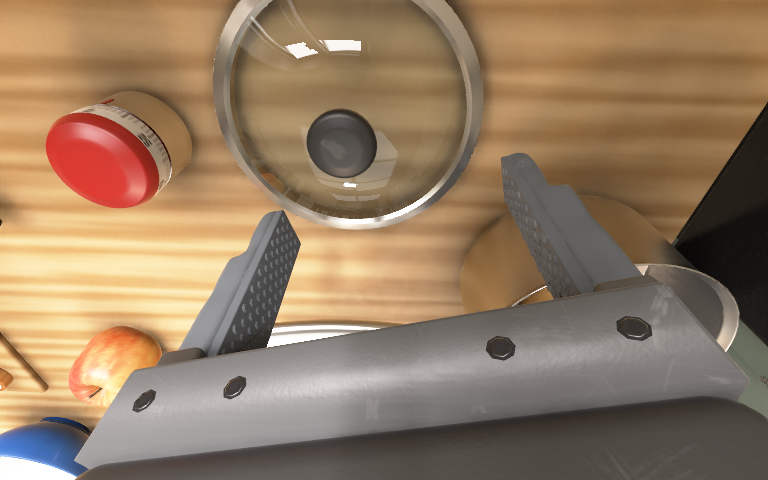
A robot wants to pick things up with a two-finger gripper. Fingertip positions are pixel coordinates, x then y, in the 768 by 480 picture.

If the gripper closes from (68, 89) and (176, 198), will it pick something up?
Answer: Yes

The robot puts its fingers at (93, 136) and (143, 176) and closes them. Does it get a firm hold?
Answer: No

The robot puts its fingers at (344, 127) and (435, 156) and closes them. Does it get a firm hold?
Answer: No

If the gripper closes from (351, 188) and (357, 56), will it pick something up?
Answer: Yes

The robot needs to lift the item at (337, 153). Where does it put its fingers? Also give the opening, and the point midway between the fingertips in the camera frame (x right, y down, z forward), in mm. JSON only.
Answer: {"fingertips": [[298, 112], [392, 144]], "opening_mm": 62, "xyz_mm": [-24, -71, 228]}

